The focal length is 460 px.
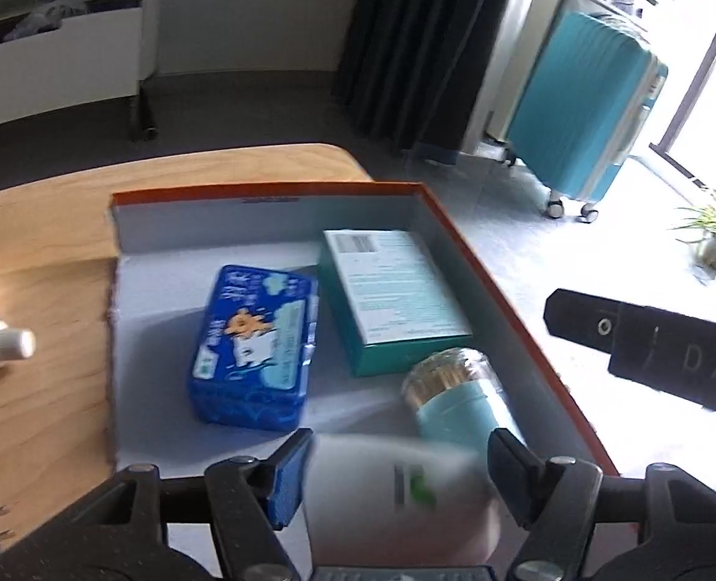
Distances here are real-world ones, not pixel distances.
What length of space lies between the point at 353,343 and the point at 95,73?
3.365 ft

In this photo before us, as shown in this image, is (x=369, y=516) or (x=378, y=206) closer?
(x=369, y=516)

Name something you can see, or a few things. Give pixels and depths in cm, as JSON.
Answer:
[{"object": "green logo", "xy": [416, 490], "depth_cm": 10.9}, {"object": "blue tin", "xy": [253, 344], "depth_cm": 21.4}, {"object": "orange-rimmed cardboard box", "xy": [462, 249], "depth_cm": 29.2}, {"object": "toothpick jar", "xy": [457, 398], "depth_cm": 20.4}, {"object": "wooden table", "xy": [37, 394], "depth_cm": 20.1}, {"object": "teal carton", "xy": [395, 298], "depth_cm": 25.7}]

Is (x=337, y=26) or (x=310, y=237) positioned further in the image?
(x=337, y=26)

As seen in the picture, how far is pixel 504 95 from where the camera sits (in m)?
1.476

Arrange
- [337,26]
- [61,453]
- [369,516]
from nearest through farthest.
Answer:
1. [369,516]
2. [61,453]
3. [337,26]

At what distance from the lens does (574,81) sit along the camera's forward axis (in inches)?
44.18

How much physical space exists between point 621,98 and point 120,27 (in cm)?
123.2

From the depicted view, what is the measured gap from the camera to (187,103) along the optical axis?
4.367ft

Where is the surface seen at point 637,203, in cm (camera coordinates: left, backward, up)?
(-112.6, -161.6, 38.7)

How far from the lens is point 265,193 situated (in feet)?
0.974

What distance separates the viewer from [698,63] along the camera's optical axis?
173.6 centimetres

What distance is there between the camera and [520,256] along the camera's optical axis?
1.088m

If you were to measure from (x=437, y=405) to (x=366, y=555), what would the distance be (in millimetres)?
116

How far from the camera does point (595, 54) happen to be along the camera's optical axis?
1033 mm

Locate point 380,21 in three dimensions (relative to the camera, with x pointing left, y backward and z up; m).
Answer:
(-0.046, -1.214, 0.807)

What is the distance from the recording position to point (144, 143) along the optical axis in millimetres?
1116

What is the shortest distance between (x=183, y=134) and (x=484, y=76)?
2.725 ft
